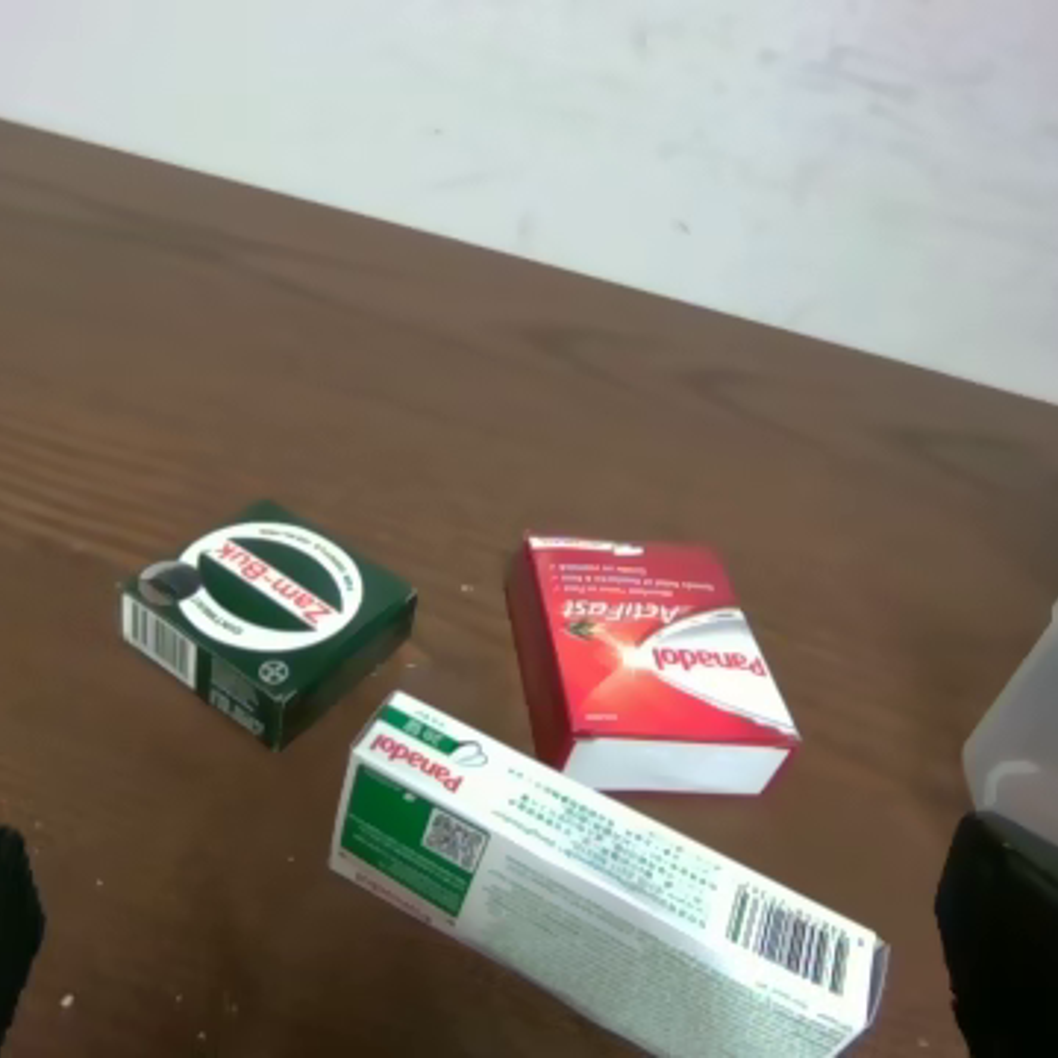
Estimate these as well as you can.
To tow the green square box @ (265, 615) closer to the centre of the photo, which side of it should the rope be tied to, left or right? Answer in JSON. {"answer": "right"}
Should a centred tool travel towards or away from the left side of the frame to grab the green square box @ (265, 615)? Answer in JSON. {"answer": "towards"}
